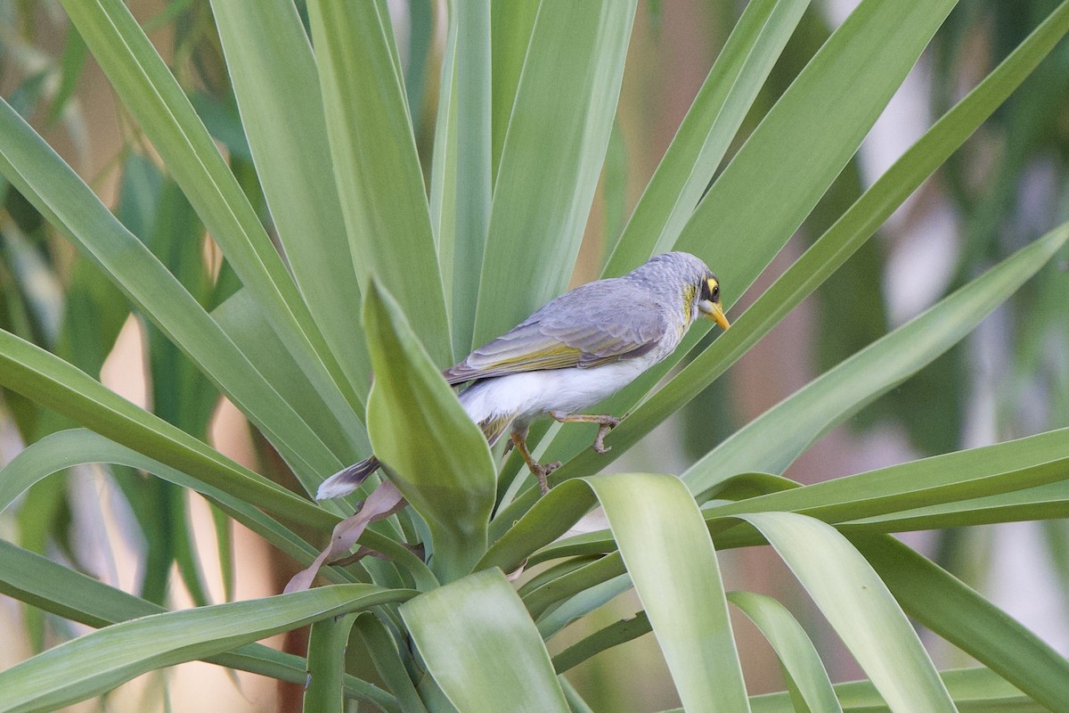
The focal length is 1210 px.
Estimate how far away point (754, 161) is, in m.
0.731
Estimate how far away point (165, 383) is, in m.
1.047
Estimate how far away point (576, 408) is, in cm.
75.3
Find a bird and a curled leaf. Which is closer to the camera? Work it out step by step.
Bird: pixel (573, 355), depth ~ 73.9 cm
Curled leaf: pixel (351, 532), depth ~ 57.8 cm
Depths: 57.8 < 73.9
Closer to the camera: curled leaf
